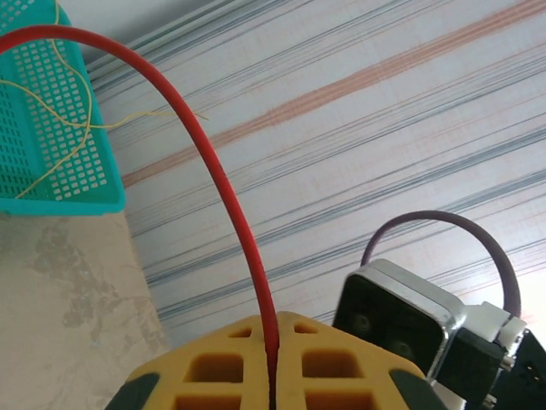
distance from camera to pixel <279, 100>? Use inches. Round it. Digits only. 29
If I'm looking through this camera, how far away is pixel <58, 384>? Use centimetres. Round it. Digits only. 42
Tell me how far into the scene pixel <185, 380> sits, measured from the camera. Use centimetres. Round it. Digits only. 6
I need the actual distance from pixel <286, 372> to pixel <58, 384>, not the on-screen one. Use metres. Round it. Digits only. 0.48
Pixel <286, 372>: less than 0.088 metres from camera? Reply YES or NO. YES
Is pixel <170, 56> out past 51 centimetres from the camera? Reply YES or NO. YES
